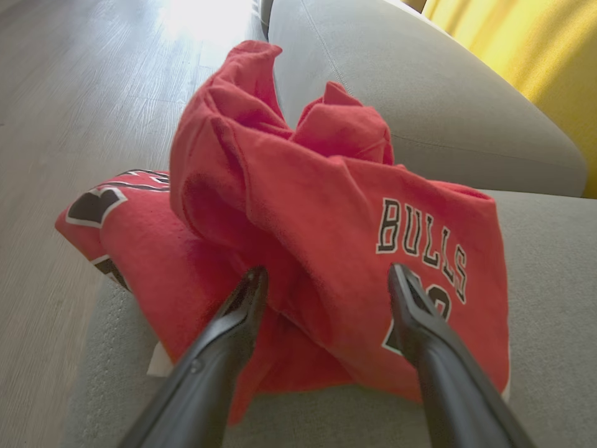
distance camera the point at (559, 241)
29.8 cm
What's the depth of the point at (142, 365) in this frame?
17.8 cm
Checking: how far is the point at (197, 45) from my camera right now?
135.9 cm
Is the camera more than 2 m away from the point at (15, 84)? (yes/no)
No
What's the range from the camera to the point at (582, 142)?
59.0 cm
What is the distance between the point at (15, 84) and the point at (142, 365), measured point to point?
114.2 cm
